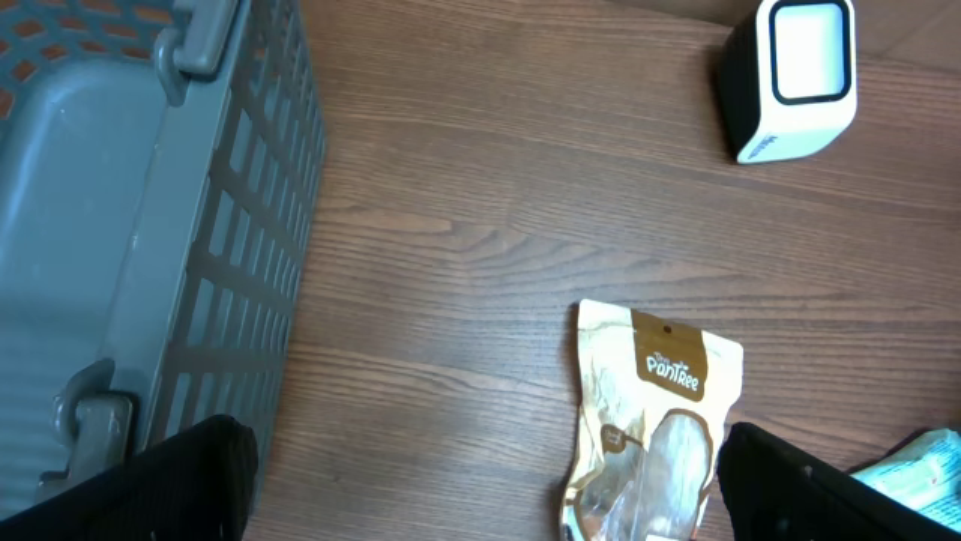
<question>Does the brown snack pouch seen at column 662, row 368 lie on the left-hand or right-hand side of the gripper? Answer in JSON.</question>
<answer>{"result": "right"}</answer>
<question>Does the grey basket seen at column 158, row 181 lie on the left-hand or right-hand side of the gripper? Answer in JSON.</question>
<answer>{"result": "left"}</answer>
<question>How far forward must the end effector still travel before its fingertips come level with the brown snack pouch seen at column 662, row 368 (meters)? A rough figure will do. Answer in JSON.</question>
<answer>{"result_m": 0.23}</answer>
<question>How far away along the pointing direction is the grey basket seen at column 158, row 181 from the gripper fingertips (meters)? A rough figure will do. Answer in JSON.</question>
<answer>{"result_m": 0.08}</answer>
